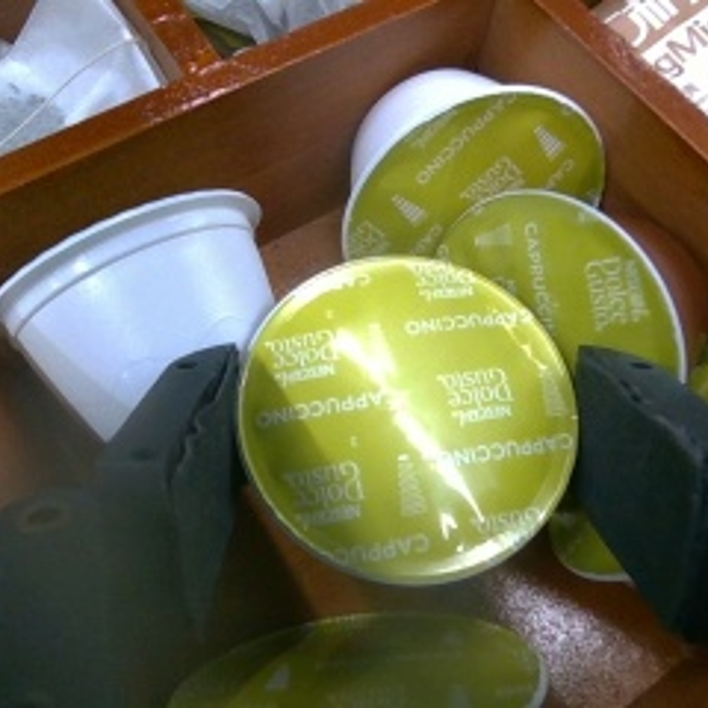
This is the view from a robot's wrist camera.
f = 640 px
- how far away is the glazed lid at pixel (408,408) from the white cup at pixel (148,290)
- Roughly 4.5 centimetres in a straight line.
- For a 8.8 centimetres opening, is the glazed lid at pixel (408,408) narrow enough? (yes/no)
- Yes.
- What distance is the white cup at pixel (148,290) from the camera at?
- Its depth is about 9.9 centimetres.
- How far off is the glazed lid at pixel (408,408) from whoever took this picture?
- 8.5 centimetres or so.
